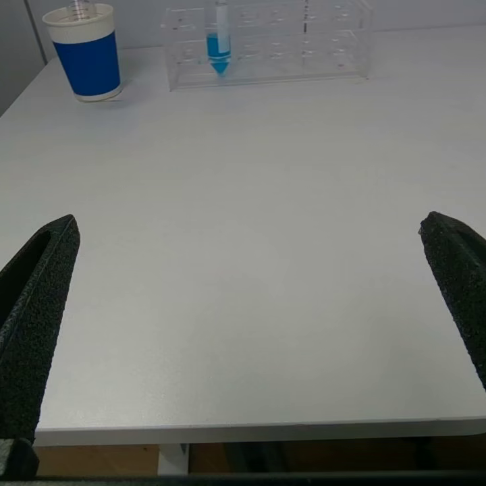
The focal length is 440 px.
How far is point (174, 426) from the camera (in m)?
0.217
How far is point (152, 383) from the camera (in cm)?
23.6
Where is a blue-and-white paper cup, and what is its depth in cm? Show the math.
Position in the image: (82, 38)
Edge pixels: (58, 56), (116, 49)
Span in pixels = √((116 - 58)² + (56 - 49)²) = 58 px
True span ≈ 6.4 cm
Depth = focal length · true span / span in pixels = 440 · 6.4 / 58 = 48.6 cm
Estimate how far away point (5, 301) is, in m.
0.090
